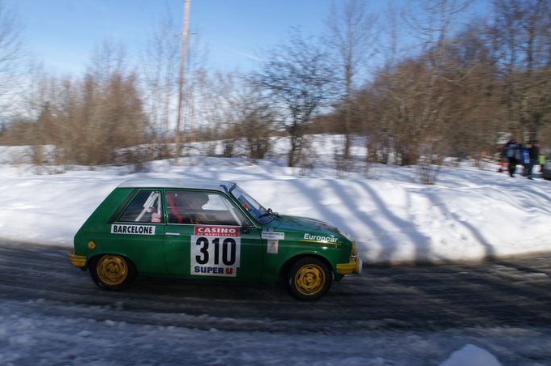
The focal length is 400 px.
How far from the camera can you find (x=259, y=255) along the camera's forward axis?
5423 millimetres

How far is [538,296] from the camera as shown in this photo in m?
6.06

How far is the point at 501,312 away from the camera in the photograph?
5.40 meters

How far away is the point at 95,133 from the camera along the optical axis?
2288 centimetres

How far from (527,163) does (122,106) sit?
858 inches

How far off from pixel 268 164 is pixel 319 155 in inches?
94.0

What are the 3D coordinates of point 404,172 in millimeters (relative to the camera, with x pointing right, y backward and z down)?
(5366, -17078, -462)

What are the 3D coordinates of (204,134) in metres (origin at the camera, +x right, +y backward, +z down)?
(-4.17, -23.57, -2.84)

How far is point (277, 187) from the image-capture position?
1189 centimetres

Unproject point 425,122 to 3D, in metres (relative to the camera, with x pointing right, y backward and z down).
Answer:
(6.96, -19.02, -2.81)

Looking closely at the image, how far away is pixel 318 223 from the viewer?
630 centimetres

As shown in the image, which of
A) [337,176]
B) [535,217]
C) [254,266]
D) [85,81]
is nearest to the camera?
[254,266]

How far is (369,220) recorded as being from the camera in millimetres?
10095

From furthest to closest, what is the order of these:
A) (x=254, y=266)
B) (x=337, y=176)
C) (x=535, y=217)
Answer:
1. (x=337, y=176)
2. (x=535, y=217)
3. (x=254, y=266)

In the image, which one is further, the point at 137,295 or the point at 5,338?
the point at 137,295

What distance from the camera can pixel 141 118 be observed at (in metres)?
24.2

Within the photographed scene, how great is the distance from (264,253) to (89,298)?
2.42m

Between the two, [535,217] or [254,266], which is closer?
[254,266]

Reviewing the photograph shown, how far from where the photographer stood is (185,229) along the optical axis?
550cm

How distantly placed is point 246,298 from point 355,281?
194cm

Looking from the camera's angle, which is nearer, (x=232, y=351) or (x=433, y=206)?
(x=232, y=351)

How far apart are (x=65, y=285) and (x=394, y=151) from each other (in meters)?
16.3

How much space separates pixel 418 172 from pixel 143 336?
13.1 m
